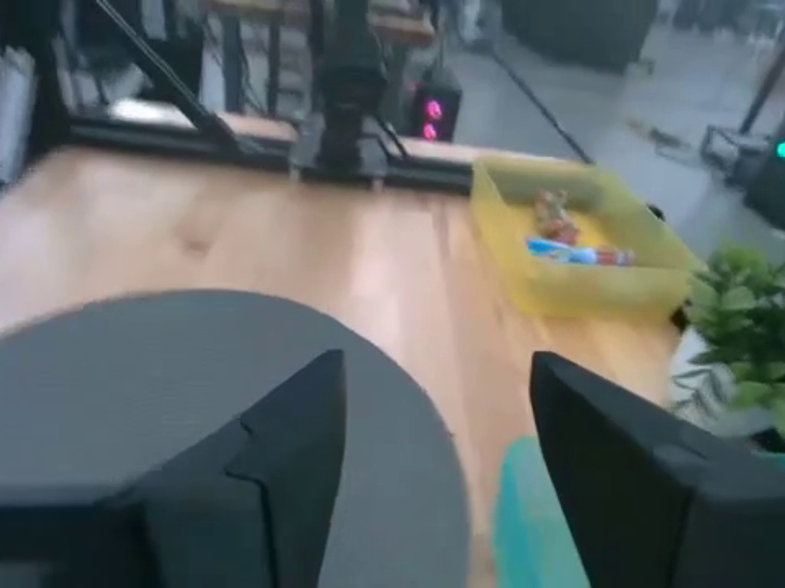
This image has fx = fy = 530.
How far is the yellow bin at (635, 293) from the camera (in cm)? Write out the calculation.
Real size ≈ 21.3 cm
Opposite edges: (480, 233), (686, 246)
Apparent size = √((686 − 480)² + (246 − 233)²) = 206 px
Depth = focal length × real size ÷ apparent size = 530 × 21.3 ÷ 206 = 54.8 cm
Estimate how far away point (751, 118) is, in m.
3.82
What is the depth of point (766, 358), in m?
0.36
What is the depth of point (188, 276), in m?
0.49
